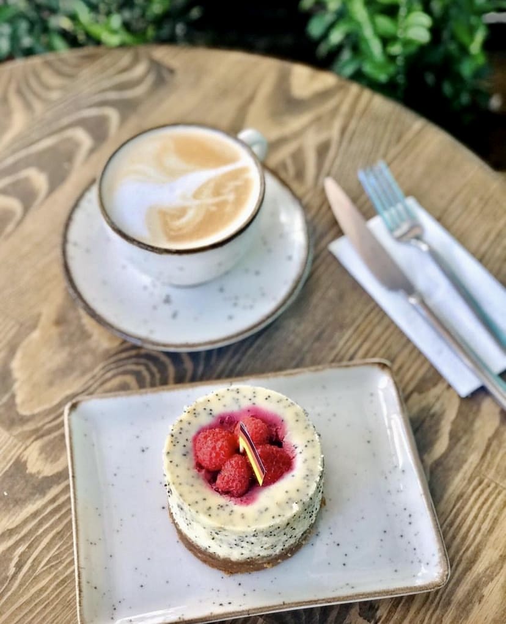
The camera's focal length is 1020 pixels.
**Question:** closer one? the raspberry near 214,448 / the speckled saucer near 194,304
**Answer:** the raspberry

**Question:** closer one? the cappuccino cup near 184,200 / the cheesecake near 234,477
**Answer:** the cheesecake

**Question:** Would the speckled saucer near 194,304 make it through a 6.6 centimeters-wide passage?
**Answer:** no

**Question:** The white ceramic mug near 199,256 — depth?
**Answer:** ~57.4 centimeters

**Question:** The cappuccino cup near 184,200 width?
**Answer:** ~10.3 centimeters

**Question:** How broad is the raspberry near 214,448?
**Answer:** ~2.0 centimeters

